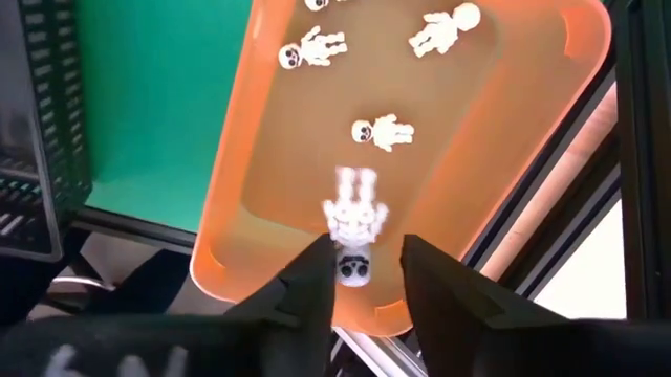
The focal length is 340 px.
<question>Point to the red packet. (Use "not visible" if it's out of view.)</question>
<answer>not visible</answer>
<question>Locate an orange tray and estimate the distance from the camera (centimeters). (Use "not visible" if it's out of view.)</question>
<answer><524, 125>, 15.5 cm</answer>
